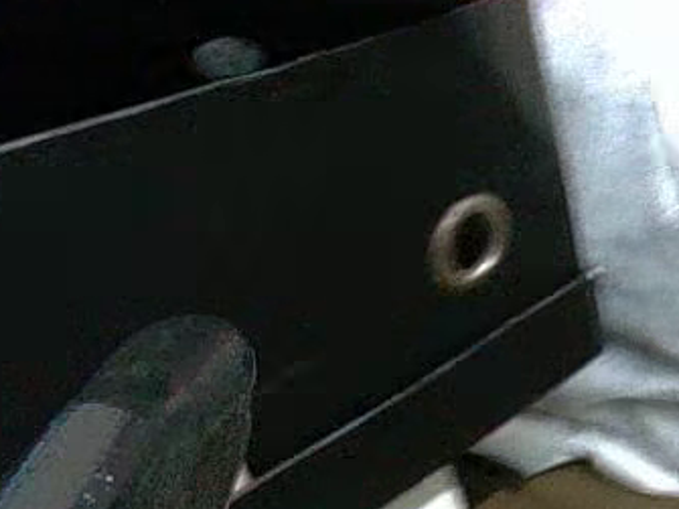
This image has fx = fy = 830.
> Between pixel <382, 428> and pixel <584, 7>, which is nearer the lens?
Pixel <382, 428>.
> Between pixel <153, 351> and pixel <65, 213>, which is nearer the lens?
Pixel <153, 351>.
> Between pixel <605, 357> and pixel <400, 256>, which is nearer the lens?
Pixel <400, 256>.
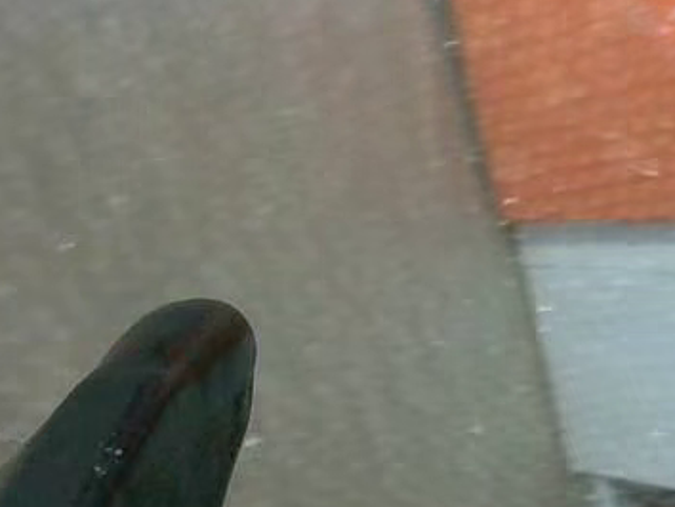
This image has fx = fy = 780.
> Between pixel <576, 374> and pixel <349, 248>, which is nearer the lens?
Pixel <349, 248>.
> Between pixel <98, 143> and pixel <607, 58>, which is nearer the lens?
Pixel <98, 143>.
> Between pixel <296, 67> and pixel <508, 56>, which is nearer the lens?
Pixel <296, 67>.
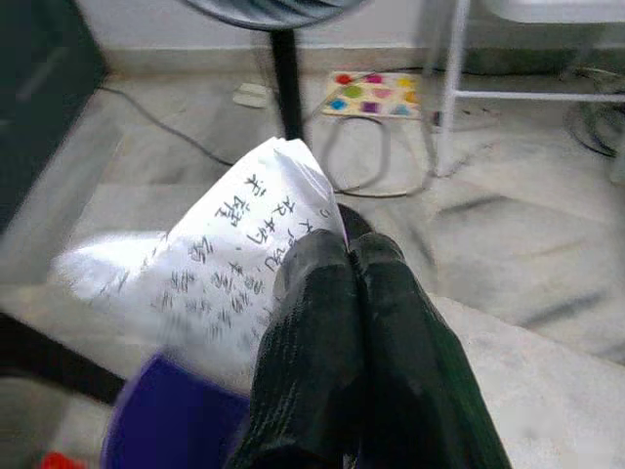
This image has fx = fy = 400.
> Between pixel <520, 275> and pixel <313, 284>, which is nearer the lens?
Pixel <313, 284>.
> Between pixel <418, 14> and pixel <547, 368>, which is nearer the lens?
Pixel <547, 368>.
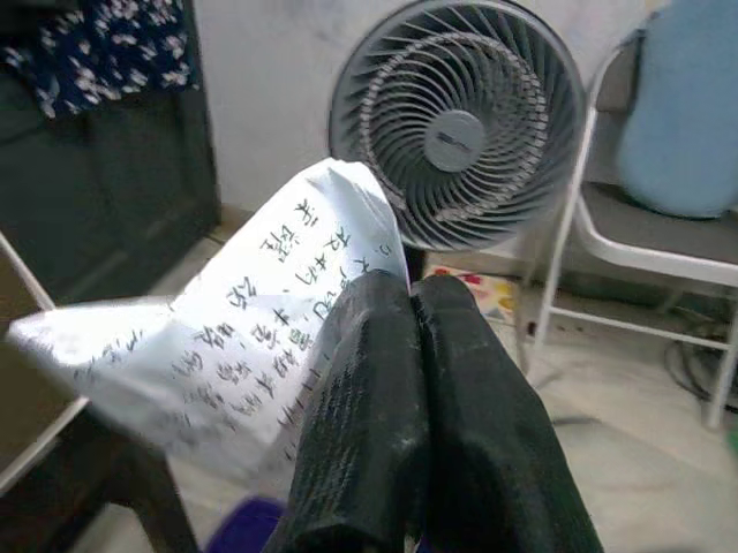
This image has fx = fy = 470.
> Between pixel <451, 37> and pixel <629, 182>, which is nearer the lens?
Pixel <451, 37>.
> Between pixel <625, 163> and pixel <512, 371>, which is nearer the lens?
Pixel <512, 371>.
